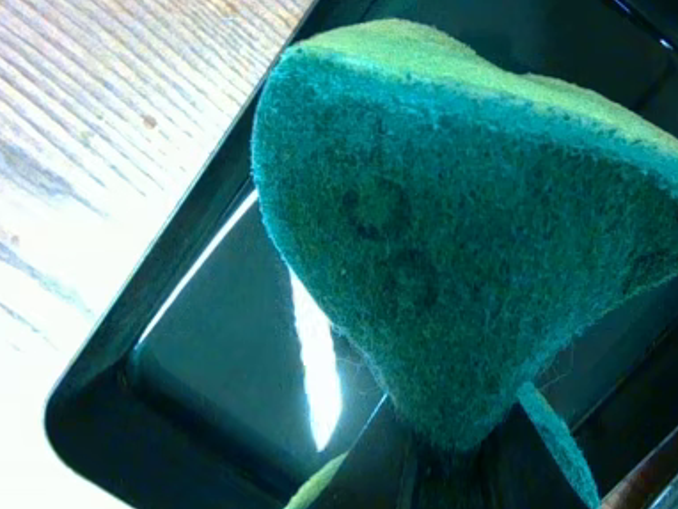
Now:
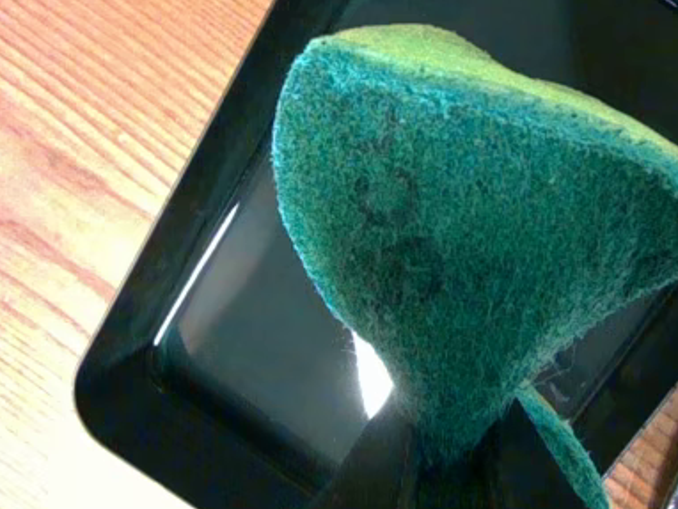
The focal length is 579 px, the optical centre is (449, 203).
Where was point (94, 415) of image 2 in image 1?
[63, 438]
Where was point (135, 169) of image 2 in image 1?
[109, 176]
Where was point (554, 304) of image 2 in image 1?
on the gripper
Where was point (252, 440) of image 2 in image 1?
[227, 454]
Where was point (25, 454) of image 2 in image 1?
out of view
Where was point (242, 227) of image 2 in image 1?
[227, 248]
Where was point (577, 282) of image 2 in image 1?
on the gripper
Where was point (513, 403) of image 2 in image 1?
on the gripper
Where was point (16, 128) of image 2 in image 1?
out of view
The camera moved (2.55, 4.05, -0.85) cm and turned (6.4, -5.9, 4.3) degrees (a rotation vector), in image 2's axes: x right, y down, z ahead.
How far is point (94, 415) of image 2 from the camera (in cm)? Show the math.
Same point in image 1: (63, 438)
Lens distortion: small
With the camera's turn undone = (63, 438) rotated by (-6.4, 5.9, -4.3) degrees = (146, 527)
Parallax in y = 527 − 415 = 112 px
Pixels from centre = 527 − 203 = 324 px
Depth = (focal length × move down − pixels from centre × move ahead) ÷ parallax = (579 × 4.05 − 324 × (-0.85)) ÷ 112 = (2344.95 − (-275.4)) ÷ 112 = 2620.35 ÷ 112 = 23.4 cm
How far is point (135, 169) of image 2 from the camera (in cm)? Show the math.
Same point in image 1: (109, 176)
Lens distortion: small
With the camera's turn undone = (109, 176) rotated by (-6.4, 5.9, -4.3) degrees = (185, 263)
Parallax in y = 263 − 169 = 94 px
Pixels from centre = 263 − 203 = 60 px
Depth = (focal length × move down − pixels from centre × move ahead) ÷ parallax = (579 × 4.05 − 60 × (-0.85)) ÷ 94 = (2344.95 − (-51)) ÷ 94 = 2395.95 ÷ 94 = 25.5 cm
